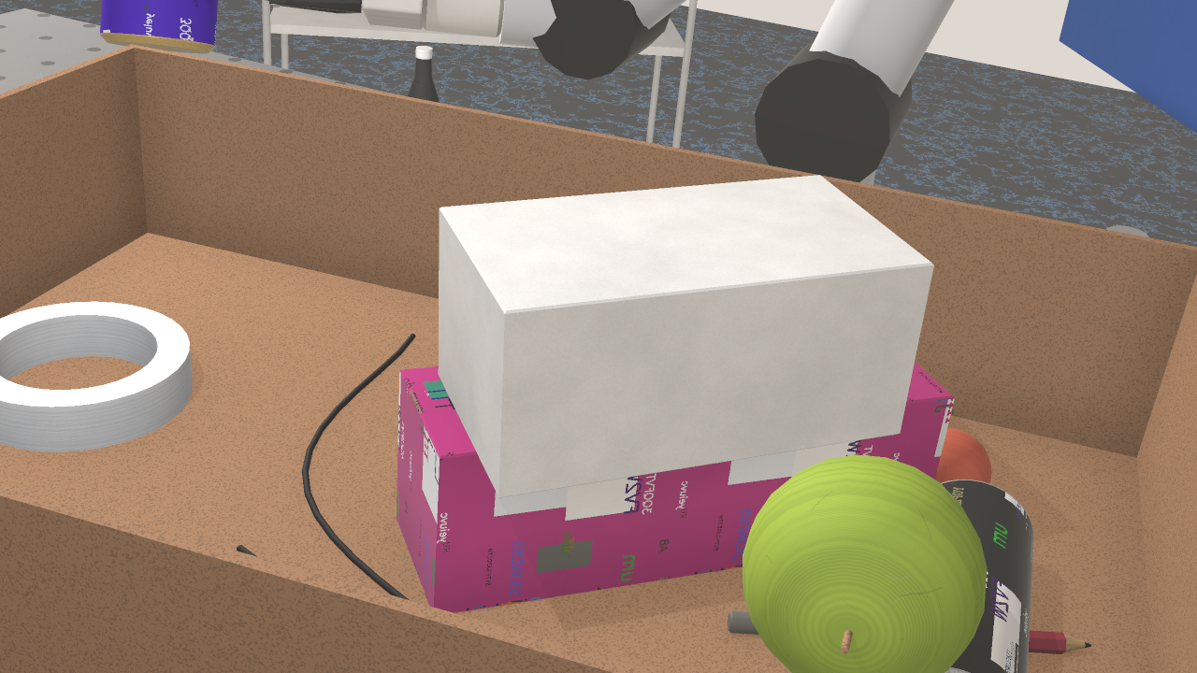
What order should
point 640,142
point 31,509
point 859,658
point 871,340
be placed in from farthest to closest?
point 640,142 > point 871,340 > point 859,658 > point 31,509

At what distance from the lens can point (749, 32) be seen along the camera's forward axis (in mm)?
4892

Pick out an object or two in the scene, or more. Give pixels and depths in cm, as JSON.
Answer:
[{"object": "box", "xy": [672, 328], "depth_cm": 47.0}]

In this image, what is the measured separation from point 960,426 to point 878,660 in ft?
1.03

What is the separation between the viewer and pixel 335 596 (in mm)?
361

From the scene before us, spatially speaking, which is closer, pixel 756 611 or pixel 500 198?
pixel 756 611

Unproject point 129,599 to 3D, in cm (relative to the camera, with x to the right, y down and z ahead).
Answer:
(-13.6, 7.6, 38.7)

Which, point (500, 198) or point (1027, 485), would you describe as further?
point (500, 198)

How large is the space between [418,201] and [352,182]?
0.04m

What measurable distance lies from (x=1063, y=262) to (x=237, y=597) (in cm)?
45.3

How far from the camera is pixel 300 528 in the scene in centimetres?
57.7

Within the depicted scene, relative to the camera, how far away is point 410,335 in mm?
743

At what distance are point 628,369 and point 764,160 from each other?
325.9 cm

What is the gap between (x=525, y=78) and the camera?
4135 mm

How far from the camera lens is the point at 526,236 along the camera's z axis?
0.49 metres

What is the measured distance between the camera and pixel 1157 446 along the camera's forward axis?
64.5 centimetres

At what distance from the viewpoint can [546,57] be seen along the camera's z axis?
92.2 cm

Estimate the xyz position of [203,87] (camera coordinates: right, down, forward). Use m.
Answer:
(-0.229, -0.144, 0.774)
